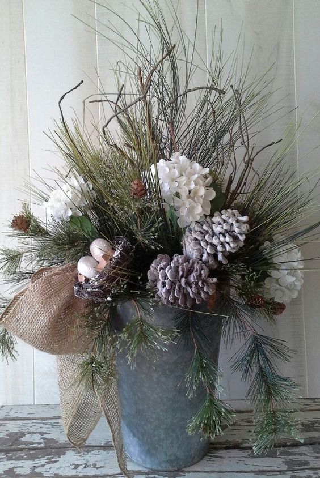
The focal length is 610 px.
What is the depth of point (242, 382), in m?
1.167
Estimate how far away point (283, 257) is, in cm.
94.9
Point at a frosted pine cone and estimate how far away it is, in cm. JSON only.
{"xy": [180, 280], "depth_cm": 79.7}
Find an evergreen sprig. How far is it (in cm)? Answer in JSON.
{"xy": [203, 379], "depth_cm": 83.2}
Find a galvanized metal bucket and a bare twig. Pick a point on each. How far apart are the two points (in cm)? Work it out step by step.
Galvanized metal bucket: at (162, 397), depth ≈ 88.2 cm
Bare twig: at (145, 93), depth ≈ 80.3 cm
Difference in the image plane ≈ 42.3 cm
Depth difference = 88.2 − 80.3 = 7.9 cm
Total distance = √(difference in the image plane² + depth difference²) = √(42.3² + 7.9²) = 43.0 cm
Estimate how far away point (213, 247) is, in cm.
81.3
